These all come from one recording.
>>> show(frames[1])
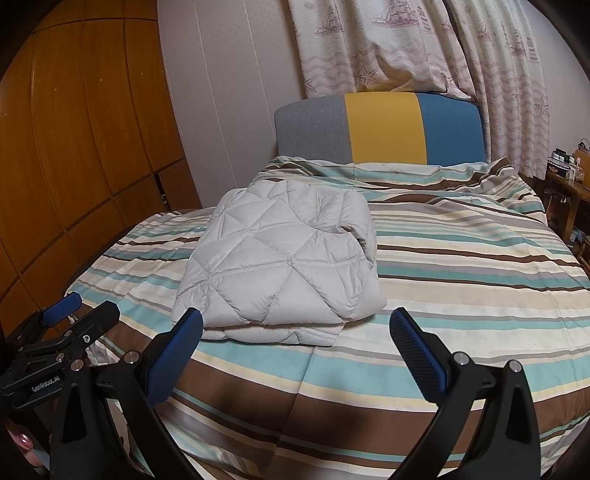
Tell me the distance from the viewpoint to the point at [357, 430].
About 17.4 cm.
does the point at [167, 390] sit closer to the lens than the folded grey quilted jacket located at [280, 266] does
Yes.
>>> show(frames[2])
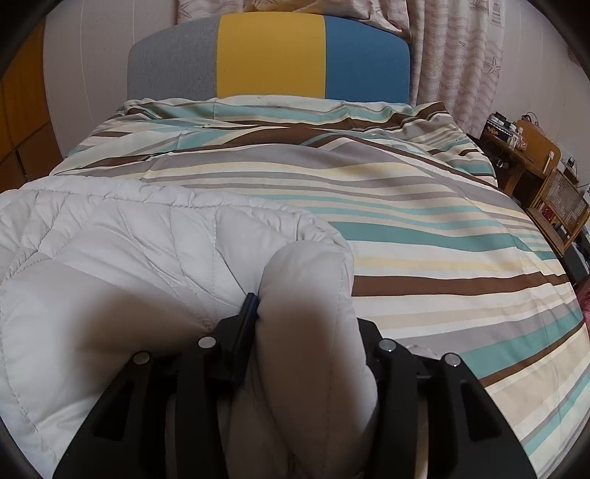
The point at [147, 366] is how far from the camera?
About 6.2 cm.
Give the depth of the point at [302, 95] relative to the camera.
About 67.5 cm.
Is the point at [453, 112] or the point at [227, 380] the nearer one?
The point at [227, 380].
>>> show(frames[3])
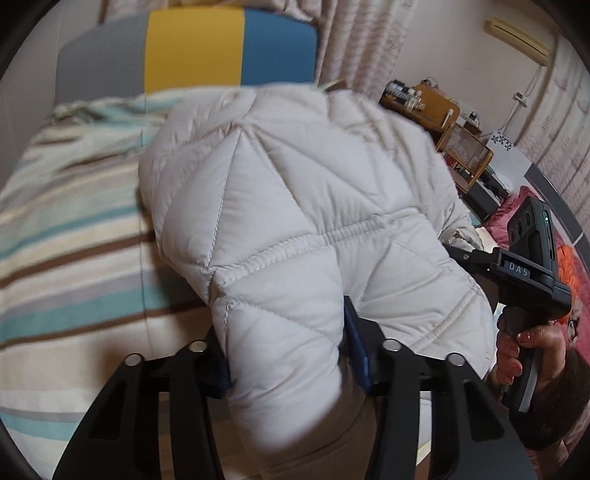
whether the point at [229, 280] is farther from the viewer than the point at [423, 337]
No.
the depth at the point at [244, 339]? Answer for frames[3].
About 7.5 cm.
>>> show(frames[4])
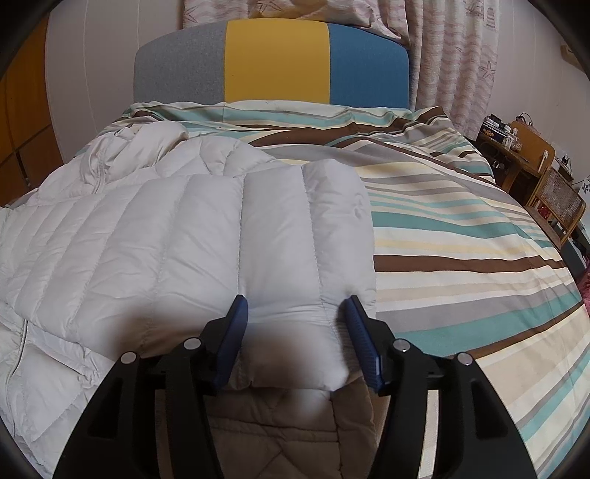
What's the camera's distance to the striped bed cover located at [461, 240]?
About 19.1 cm.
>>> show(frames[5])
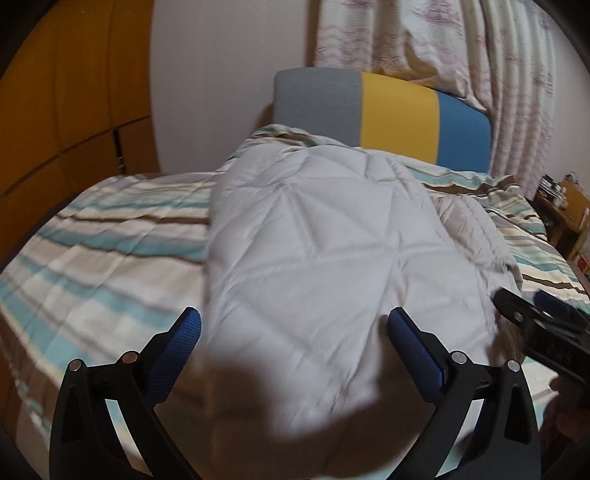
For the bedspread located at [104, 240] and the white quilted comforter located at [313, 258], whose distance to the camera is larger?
The bedspread.
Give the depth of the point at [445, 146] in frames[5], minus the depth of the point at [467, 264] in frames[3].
63.3 cm.
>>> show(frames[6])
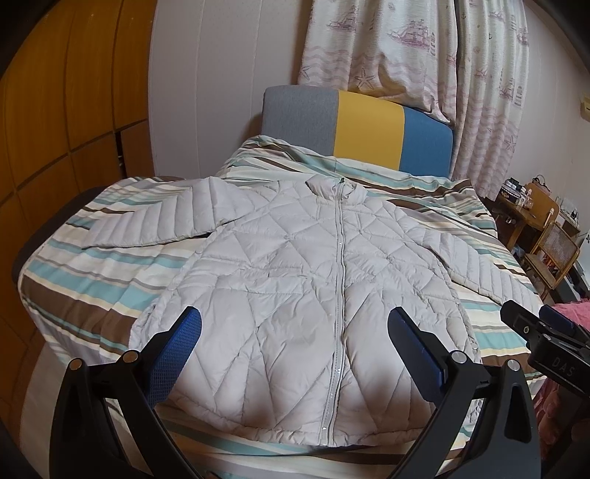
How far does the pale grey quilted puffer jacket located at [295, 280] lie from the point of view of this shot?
About 33.4 cm.
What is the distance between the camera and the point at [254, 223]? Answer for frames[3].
About 10.2 cm.
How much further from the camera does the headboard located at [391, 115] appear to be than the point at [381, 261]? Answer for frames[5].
About 67.8 cm.
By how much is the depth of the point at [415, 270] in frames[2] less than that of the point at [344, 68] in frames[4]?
48.8 cm.
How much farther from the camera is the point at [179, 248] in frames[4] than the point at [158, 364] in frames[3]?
5.0 cm.
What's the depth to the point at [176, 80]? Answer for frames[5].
About 102.1 cm.
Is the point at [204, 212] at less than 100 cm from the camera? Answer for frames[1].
Yes.
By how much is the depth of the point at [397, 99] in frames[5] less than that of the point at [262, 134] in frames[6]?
29.1 cm.
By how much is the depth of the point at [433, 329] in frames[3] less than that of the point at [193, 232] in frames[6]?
30.3 cm.
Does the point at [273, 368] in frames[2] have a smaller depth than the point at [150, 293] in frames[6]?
Yes.
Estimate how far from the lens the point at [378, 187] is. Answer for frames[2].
About 22.4 cm.
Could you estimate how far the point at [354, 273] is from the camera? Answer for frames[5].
About 12.7 cm.
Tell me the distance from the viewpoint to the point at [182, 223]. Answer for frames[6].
About 42.7 cm.
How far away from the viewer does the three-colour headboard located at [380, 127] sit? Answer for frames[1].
About 94.0 cm.
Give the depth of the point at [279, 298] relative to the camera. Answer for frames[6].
About 30.2 cm.
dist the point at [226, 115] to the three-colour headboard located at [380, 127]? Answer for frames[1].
About 108.2 cm.
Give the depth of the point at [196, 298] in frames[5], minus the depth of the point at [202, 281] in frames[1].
-6.8 cm.
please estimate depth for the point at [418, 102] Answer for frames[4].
About 81.2 cm.
